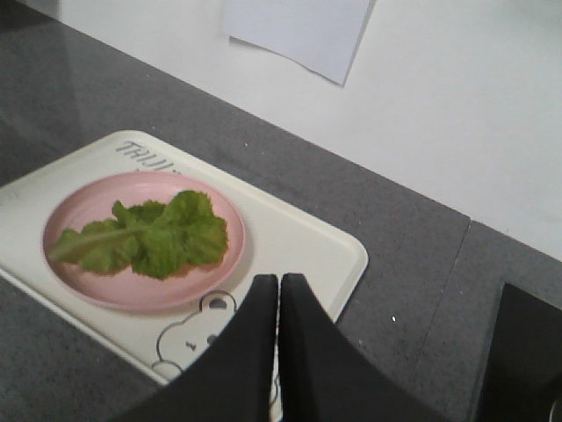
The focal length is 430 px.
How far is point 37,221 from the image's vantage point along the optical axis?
0.47m

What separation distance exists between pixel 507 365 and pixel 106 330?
1.261 ft

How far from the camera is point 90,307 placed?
0.40 metres

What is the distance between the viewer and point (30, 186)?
498 millimetres

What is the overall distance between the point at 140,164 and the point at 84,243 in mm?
186

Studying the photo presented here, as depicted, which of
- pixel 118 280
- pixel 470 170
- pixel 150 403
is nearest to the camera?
pixel 150 403

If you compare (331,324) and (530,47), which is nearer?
(331,324)

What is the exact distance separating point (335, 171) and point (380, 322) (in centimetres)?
26.1

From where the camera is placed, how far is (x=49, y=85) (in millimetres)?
681

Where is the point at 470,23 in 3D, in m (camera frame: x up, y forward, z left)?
(0.202, 0.518, -0.223)

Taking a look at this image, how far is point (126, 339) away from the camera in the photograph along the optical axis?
1.250 feet

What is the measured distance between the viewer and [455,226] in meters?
0.61

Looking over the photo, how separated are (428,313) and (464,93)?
27.9cm

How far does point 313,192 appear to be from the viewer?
606 millimetres

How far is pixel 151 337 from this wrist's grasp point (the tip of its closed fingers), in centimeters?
30.5

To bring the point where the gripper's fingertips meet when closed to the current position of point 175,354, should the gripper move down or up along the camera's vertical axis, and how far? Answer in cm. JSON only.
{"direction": "down", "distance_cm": 10.7}

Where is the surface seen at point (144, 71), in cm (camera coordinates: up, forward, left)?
(22.1, 78.4, 24.1)

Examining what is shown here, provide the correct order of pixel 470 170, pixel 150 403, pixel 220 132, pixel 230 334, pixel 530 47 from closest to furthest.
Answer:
1. pixel 150 403
2. pixel 230 334
3. pixel 530 47
4. pixel 470 170
5. pixel 220 132

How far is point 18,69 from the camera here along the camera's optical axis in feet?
2.30

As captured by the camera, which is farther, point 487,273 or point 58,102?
point 58,102

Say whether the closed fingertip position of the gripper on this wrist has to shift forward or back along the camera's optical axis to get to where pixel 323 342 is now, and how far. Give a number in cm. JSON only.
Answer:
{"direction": "back", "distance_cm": 3.8}

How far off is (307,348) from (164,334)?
0.34 metres

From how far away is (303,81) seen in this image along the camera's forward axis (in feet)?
2.17

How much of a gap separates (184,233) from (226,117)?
0.30 m

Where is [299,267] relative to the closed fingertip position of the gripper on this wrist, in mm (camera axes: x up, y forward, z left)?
(-50, 365, -21)

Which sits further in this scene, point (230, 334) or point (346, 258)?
point (346, 258)

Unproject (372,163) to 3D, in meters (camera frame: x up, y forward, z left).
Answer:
(0.049, 0.673, -0.143)
